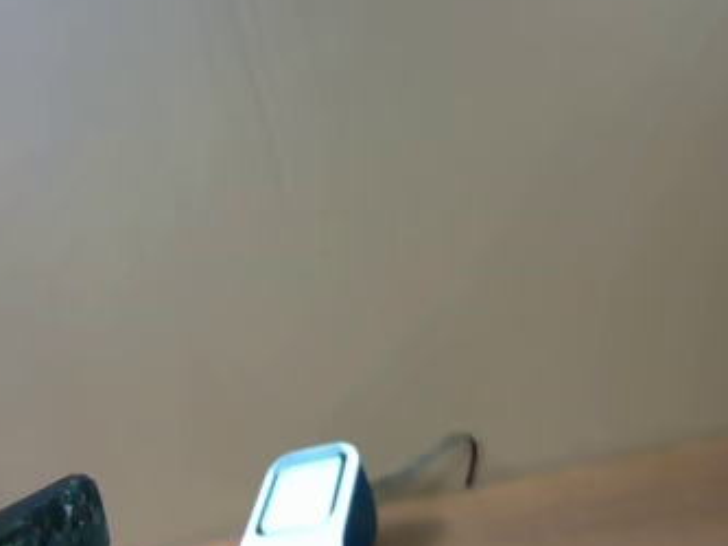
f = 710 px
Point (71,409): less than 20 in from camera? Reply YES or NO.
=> NO
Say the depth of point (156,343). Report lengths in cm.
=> approx. 72.0 cm
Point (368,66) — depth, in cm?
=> approx. 60.7 cm
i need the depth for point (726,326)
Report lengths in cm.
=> approx. 57.7 cm
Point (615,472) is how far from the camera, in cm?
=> approx. 59.2 cm
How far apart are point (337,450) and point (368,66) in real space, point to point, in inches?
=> approx. 13.1 in
